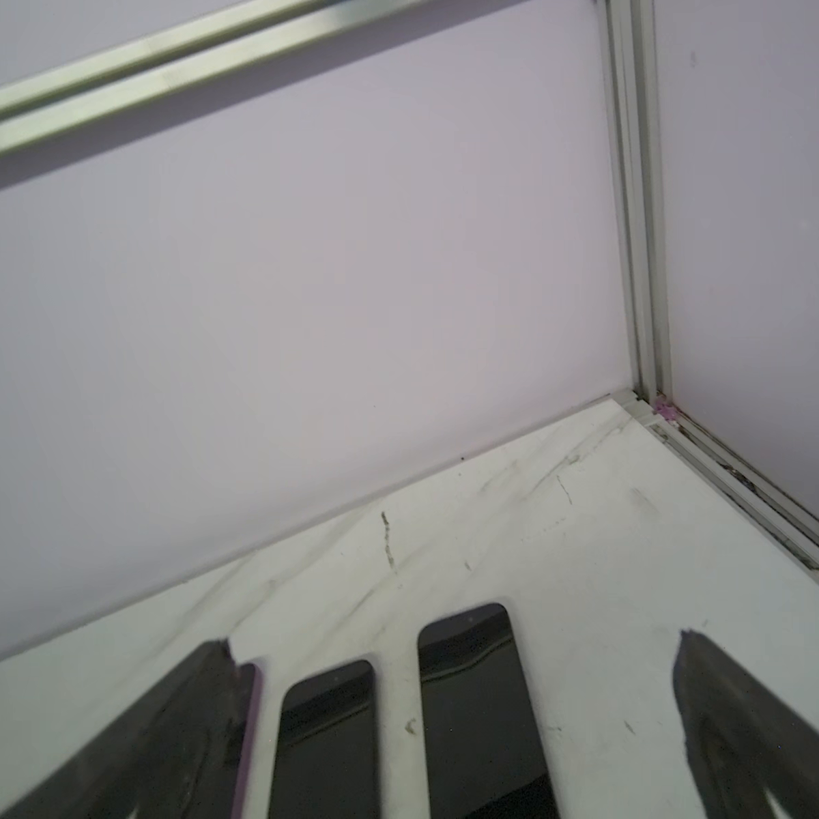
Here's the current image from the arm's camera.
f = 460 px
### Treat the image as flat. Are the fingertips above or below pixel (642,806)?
Above

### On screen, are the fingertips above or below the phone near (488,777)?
Above

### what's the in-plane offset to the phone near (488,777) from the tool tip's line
Right 2.7 centimeters; down 22.3 centimeters

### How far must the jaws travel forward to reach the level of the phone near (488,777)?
8.5 centimeters

